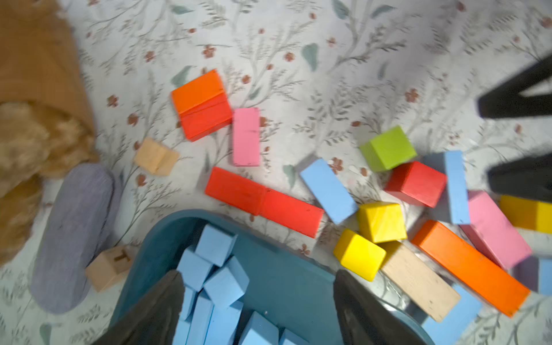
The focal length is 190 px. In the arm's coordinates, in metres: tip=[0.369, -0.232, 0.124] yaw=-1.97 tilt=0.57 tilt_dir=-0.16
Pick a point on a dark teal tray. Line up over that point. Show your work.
Dark teal tray: pixel (290, 289)
Spot straight below the gripper: (279, 231)
Gap right in the picture ≈ 0.011 m
Gap up in the picture ≈ -0.055 m
Picture right, in the arm's axes = (cos(yaw), sin(yaw)) = (cos(-1.97), sin(-1.97)) = (-0.389, -0.921)
Picture up, in the arm's axes = (-sin(yaw), cos(yaw)) = (0.921, -0.389)
Move = gap right × picture right + gap up × picture up = 0.011 × (-0.389, -0.921) + (-0.055) × (0.921, -0.389) = (-0.055, 0.011) m
Goal = tip + move = (0.369, -0.232) + (-0.055, 0.011) = (0.314, -0.221) m
Distance to move = √((-0.055)² + 0.011²) = 0.056 m
Lined up already (within 0.02 m)? 0.056 ≥ 0.02, so no
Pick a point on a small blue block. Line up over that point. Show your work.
Small blue block: pixel (225, 286)
Spot straight below the gripper: (279, 231)
Gap right in the picture ≈ -0.048 m
Gap up in the picture ≈ -0.043 m
Picture right, in the arm's axes = (cos(yaw), sin(yaw)) = (cos(-1.97), sin(-1.97)) = (-0.389, -0.921)
Picture up, in the arm's axes = (-sin(yaw), cos(yaw)) = (0.921, -0.389)
Move = gap right × picture right + gap up × picture up = -0.048 × (-0.389, -0.921) + (-0.043) × (0.921, -0.389) = (-0.021, 0.061) m
Goal = tip + move = (0.369, -0.232) + (-0.021, 0.061) = (0.348, -0.171) m
Distance to move = √((-0.021)² + 0.061²) = 0.065 m
Lined up already (within 0.02 m)? 0.065 ≥ 0.02, so no
